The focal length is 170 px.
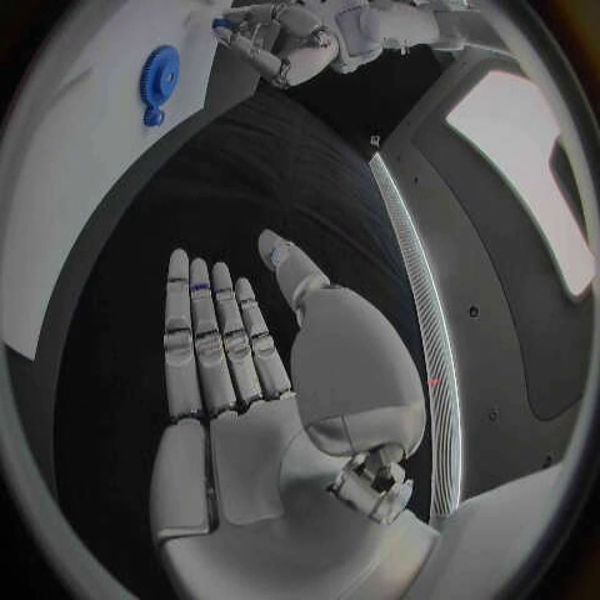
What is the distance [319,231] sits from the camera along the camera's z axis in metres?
1.02

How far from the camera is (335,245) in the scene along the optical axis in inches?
42.12

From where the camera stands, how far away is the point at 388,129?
6.663 ft

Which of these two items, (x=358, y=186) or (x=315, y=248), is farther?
(x=358, y=186)

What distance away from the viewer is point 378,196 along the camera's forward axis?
81.74 inches

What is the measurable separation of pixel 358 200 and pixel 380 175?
4.325ft

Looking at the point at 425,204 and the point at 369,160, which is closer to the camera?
the point at 425,204

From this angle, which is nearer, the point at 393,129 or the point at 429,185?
the point at 429,185

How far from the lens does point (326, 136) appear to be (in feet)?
6.37

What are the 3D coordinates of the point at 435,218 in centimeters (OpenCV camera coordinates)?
(145.1, -67.4, 130.4)

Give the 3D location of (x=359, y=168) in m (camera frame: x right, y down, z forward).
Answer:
(0.965, -1.584, 2.137)

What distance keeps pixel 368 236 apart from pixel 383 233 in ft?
1.34

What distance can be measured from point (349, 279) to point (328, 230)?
0.30m

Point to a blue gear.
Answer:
[159, 74]

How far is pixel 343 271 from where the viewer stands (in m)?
1.01

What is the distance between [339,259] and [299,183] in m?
0.53

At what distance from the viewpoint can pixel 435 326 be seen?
3.843 feet

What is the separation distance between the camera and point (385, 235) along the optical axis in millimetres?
1640
